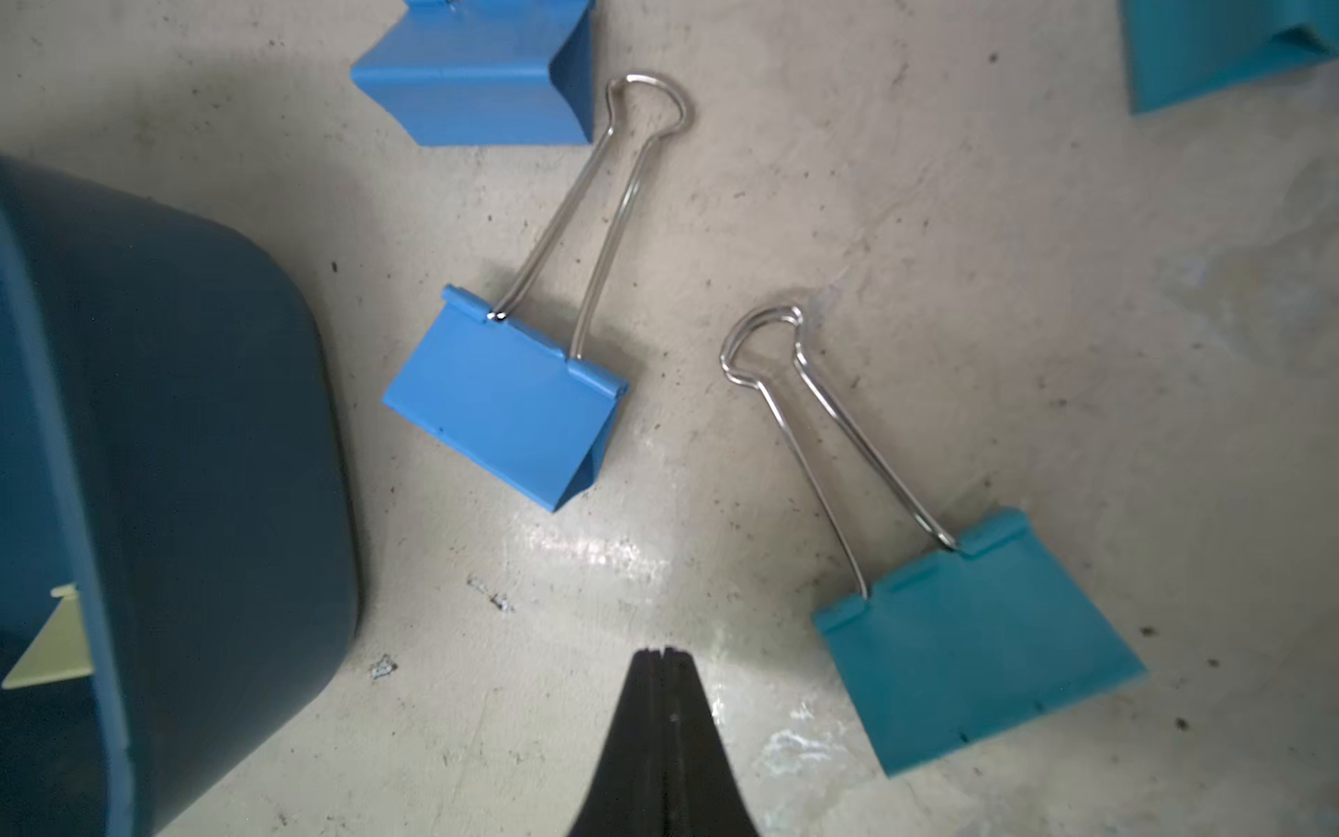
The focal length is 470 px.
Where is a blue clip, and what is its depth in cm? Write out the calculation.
Position in the image: (513, 399)
Edge pixels: (475, 462), (684, 94)
Apparent size = √((684 − 475)² + (462 − 94)²) = 423 px
Real size ≈ 9.7 cm
Depth = focal length × real size / apparent size = 470 × 9.7 / 423 = 10.8 cm
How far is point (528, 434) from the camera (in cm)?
11.1
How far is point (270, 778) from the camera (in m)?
0.171
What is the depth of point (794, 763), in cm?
12.6
